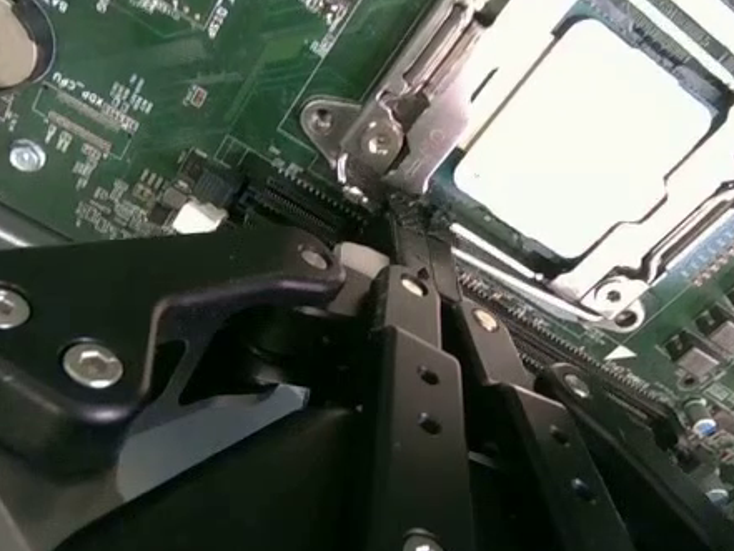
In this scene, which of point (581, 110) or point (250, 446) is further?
point (581, 110)

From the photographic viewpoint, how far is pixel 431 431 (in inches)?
3.32

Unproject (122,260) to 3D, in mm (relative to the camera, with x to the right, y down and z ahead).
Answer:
(-32, -2, 87)

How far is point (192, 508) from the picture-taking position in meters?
0.065

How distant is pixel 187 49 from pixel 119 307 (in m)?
0.078

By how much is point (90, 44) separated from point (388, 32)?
0.063m

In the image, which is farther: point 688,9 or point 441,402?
point 688,9

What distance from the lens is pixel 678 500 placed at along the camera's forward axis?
9.8 centimetres

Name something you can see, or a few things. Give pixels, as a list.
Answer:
- square window (585, 138)

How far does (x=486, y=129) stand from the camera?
0.138 metres

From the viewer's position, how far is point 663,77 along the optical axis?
0.130 meters

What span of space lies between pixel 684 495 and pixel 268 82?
0.110 metres

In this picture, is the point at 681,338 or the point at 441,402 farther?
the point at 681,338

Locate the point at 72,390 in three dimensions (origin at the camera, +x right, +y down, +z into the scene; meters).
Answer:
(-0.030, 0.012, 0.066)

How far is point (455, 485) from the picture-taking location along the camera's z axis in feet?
0.245

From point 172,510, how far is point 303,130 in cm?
9.9

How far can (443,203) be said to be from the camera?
0.498 feet

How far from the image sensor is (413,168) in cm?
14.4
